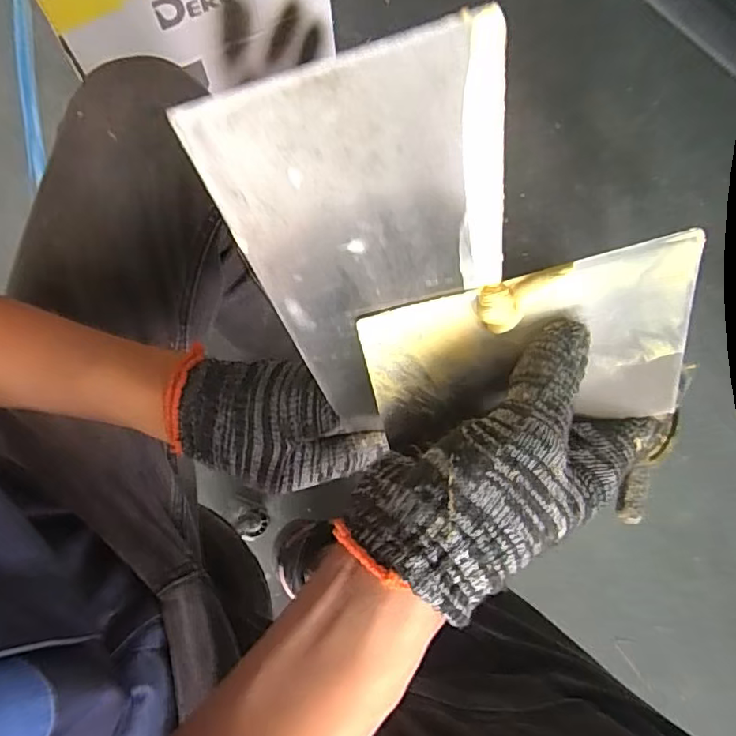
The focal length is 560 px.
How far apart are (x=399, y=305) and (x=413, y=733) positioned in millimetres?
281

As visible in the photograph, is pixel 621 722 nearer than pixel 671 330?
No

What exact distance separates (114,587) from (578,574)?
576 mm

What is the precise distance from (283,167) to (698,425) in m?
0.807

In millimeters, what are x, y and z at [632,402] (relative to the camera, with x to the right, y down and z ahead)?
(115, 15, 244)

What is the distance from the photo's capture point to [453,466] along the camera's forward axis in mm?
200

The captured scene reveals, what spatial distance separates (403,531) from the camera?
203mm

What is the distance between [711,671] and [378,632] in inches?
27.94

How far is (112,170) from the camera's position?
400 millimetres

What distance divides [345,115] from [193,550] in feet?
1.291

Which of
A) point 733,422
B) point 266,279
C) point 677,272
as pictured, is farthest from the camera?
point 733,422

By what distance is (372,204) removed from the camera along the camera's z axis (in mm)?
185

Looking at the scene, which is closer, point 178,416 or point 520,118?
point 178,416

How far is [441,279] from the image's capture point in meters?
0.220

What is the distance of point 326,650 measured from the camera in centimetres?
21.5

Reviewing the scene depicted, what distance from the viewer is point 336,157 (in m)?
0.167

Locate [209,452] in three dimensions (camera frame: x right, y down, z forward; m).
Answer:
(-0.087, 0.046, 0.310)

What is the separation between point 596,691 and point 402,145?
36.8cm

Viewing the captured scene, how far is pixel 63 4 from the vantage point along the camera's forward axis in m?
0.607

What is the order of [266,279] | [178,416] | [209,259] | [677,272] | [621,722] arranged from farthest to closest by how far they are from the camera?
1. [209,259]
2. [621,722]
3. [178,416]
4. [677,272]
5. [266,279]

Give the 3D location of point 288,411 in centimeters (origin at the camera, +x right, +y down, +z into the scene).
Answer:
(-4.1, 2.3, 29.3)

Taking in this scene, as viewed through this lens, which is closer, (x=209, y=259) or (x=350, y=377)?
(x=350, y=377)

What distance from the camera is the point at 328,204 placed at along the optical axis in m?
0.181
